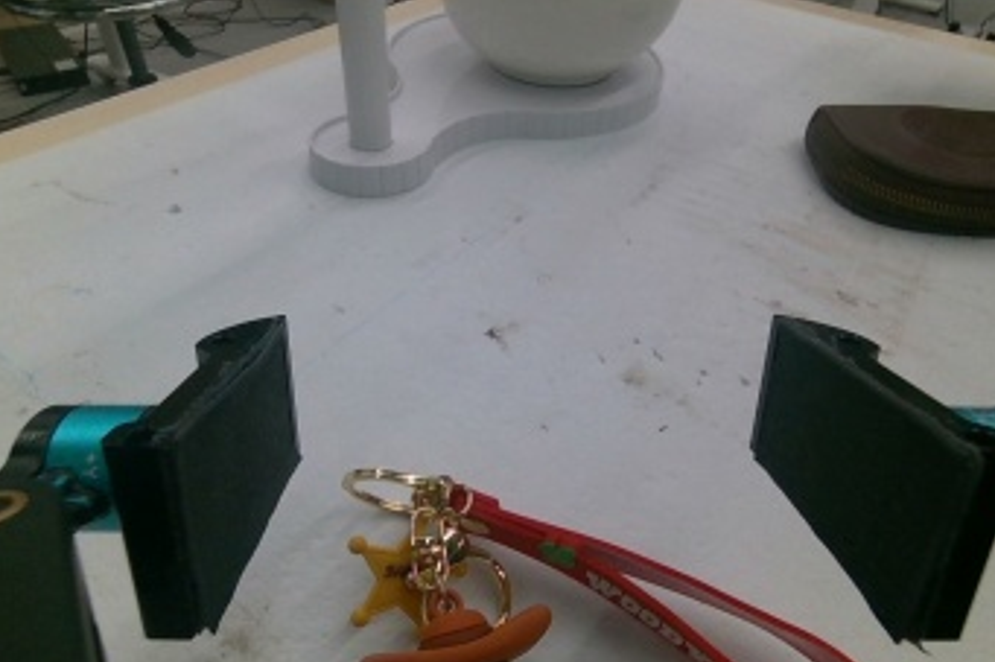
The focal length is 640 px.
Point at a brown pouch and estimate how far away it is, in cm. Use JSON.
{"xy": [932, 167], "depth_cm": 27.9}
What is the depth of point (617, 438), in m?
0.20
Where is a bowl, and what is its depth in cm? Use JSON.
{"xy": [552, 39], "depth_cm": 31.6}
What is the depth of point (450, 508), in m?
0.15
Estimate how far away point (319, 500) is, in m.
0.18
